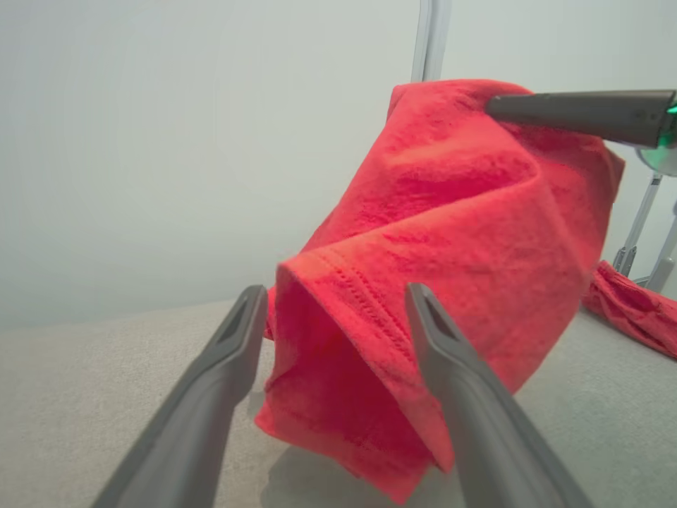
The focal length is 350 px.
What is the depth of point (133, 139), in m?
0.55
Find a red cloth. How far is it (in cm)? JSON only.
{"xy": [469, 216], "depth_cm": 14.5}
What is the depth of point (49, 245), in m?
0.56
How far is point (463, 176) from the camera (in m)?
0.16
